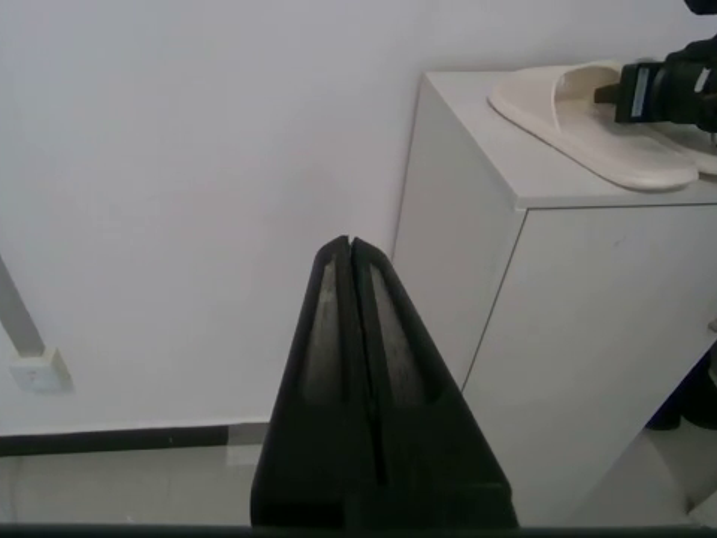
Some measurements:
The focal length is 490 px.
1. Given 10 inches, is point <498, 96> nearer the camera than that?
no
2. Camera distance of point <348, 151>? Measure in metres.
0.568
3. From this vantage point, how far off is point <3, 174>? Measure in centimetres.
51.1
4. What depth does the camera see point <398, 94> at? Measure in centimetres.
53.5
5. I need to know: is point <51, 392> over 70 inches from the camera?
no
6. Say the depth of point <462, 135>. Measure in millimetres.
423
